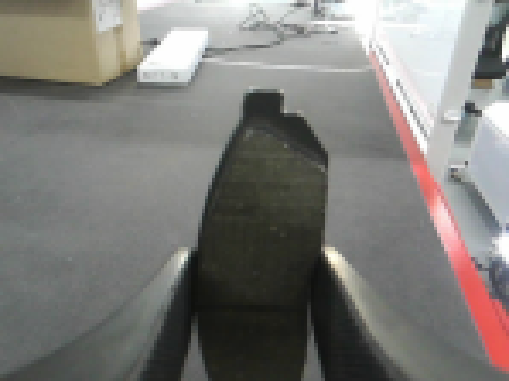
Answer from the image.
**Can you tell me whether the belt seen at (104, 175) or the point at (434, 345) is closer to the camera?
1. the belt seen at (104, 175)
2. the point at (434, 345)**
2

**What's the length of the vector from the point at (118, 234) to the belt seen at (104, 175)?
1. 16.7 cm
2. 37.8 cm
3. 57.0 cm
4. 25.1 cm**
1

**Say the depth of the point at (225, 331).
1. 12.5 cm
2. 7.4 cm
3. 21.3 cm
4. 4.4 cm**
1

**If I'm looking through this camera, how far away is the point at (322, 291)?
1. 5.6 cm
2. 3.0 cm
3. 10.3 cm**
3

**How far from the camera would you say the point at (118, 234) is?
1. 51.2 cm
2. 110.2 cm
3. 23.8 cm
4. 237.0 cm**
1

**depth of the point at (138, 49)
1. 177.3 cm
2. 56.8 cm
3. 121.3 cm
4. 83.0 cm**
3

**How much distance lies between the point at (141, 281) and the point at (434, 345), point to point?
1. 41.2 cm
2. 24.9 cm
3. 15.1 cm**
1

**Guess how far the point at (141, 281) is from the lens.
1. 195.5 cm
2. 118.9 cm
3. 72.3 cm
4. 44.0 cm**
4

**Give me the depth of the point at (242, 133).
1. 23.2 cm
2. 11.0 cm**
2

